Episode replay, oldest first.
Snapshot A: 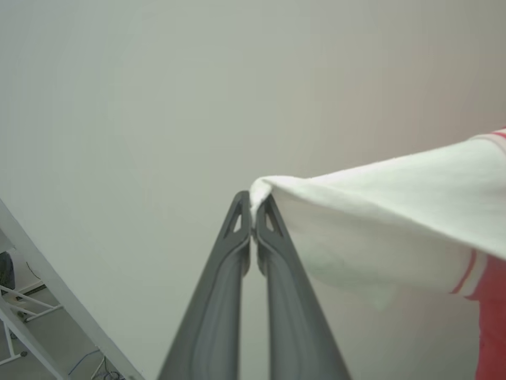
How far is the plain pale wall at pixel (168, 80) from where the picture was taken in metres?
0.271
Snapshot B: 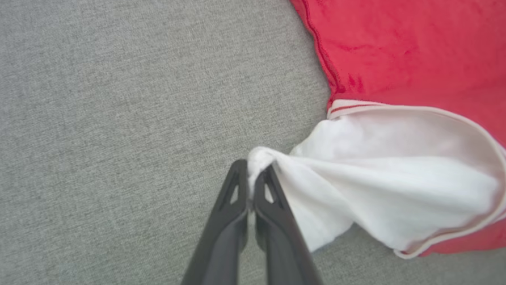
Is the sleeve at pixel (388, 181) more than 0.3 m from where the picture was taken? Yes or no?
no
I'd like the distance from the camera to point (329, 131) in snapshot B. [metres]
0.143
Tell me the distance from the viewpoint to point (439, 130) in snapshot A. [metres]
0.289
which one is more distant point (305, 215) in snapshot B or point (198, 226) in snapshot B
point (198, 226) in snapshot B
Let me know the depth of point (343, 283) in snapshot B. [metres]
0.156
